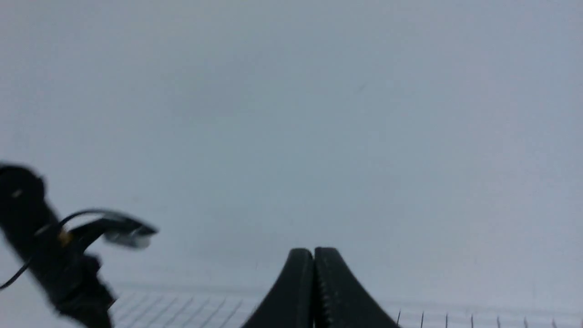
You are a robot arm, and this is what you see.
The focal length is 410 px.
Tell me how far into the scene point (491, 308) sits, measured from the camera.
0.787 metres.

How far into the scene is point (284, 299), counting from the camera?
0.086 metres.

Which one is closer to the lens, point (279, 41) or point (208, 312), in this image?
Point (279, 41).

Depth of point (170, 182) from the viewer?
0.847 metres.

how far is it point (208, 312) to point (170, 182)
0.279 metres.

